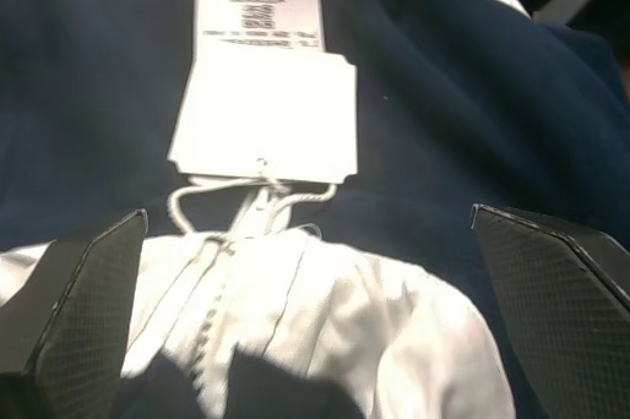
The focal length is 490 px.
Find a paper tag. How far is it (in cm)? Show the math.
Location: (249, 10)
Opposite edges: (196, 14), (320, 10)
Size in pixels = √((320 - 196)² + (14 - 10)²) = 124 px
Real size ≈ 5.2 cm
Distance = focal length · real size / size in pixels = 490 · 5.2 / 124 = 20.5 cm
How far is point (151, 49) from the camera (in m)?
0.187
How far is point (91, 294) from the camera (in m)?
0.071
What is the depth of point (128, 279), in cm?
8.9
